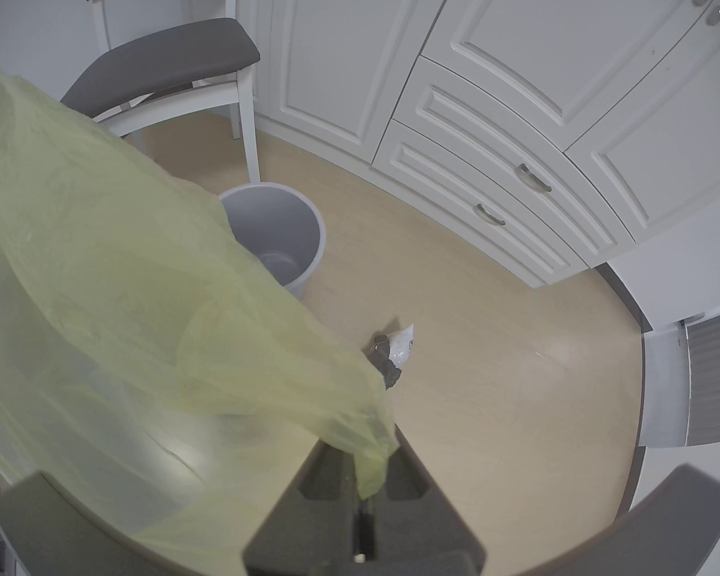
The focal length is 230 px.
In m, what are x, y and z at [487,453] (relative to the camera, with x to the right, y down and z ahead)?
(0.396, 0.512, 0.576)

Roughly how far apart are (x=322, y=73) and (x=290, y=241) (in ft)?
1.530

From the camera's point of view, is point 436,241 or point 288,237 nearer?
point 288,237

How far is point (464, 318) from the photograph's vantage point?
70.3 cm

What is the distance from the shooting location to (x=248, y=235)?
49.7 cm

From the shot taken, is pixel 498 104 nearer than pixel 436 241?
Yes

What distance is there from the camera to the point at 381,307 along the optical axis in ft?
2.105

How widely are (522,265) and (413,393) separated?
616 millimetres

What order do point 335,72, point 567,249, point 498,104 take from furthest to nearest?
point 567,249 → point 335,72 → point 498,104

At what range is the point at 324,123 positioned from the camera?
0.630 m

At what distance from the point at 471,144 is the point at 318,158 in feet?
1.676

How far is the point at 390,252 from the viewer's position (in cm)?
70.7

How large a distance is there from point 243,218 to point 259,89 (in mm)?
517

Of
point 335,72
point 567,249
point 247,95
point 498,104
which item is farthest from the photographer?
point 567,249

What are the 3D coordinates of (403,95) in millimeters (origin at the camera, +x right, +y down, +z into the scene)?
(108, -469, 469)

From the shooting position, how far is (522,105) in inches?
14.31

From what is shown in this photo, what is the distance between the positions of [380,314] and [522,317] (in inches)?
22.66

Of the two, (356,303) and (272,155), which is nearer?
(356,303)

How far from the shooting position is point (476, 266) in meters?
0.788

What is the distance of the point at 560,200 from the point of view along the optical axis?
49.4 centimetres

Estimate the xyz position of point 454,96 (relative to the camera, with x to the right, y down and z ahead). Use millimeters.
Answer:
(216, -436, 421)

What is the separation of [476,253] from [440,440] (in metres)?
0.637

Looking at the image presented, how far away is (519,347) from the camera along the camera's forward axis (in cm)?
72.9
